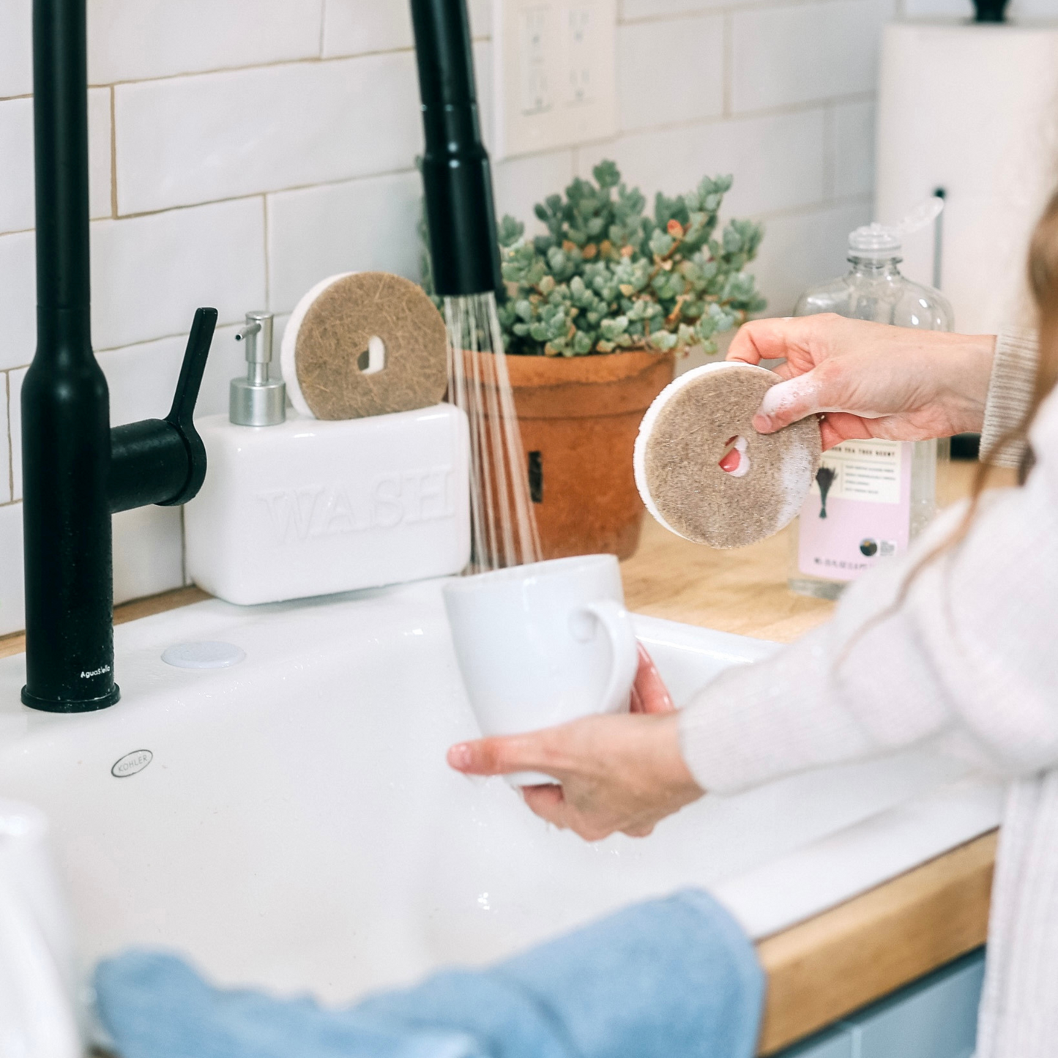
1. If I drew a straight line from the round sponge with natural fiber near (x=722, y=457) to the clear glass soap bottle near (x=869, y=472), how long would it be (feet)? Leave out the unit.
0.5
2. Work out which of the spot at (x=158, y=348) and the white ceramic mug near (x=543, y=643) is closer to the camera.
white ceramic mug near (x=543, y=643)
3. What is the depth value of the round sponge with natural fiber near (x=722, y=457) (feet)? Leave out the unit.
4.5
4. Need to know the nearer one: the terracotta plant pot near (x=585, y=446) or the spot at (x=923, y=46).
terracotta plant pot near (x=585, y=446)
